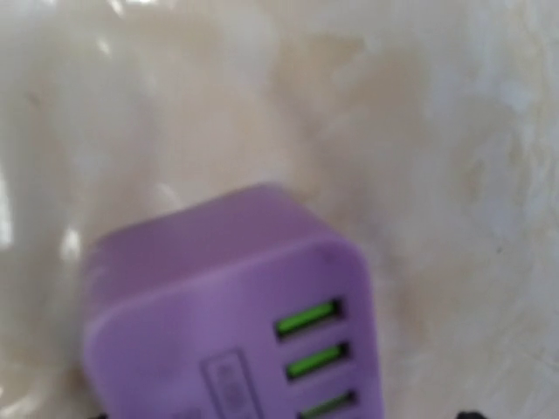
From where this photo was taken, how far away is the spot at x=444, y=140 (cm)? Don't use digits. Eleven centimetres.
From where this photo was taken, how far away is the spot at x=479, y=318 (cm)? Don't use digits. Fourteen centimetres.
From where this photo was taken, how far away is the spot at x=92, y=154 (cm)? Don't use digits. Eight centimetres.
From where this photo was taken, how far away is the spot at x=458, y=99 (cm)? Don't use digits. Eleven centimetres.
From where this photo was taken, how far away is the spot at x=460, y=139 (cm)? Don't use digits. Eleven centimetres.
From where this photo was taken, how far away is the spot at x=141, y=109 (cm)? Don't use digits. Eight centimetres.
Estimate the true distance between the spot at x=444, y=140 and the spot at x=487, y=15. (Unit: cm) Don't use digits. Four centimetres.
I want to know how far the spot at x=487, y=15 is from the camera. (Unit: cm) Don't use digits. Eleven centimetres.
